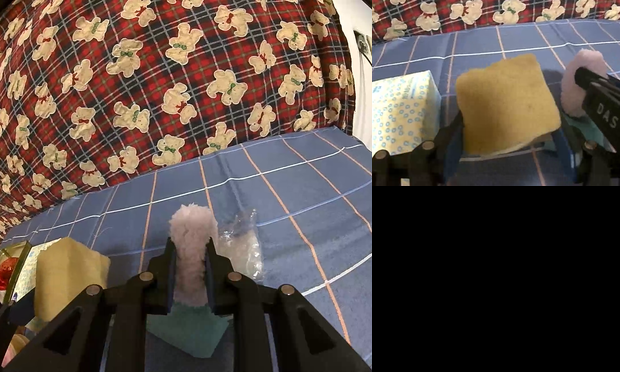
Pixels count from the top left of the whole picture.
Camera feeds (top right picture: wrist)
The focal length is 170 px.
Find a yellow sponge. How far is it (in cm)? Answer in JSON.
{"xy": [506, 105], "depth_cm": 9.8}
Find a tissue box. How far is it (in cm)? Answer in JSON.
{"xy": [395, 118], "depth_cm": 12.2}
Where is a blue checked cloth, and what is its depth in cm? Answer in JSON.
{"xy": [612, 42], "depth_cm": 32.8}
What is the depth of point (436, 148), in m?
0.071
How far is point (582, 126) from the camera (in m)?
0.169
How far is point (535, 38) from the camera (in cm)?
33.1
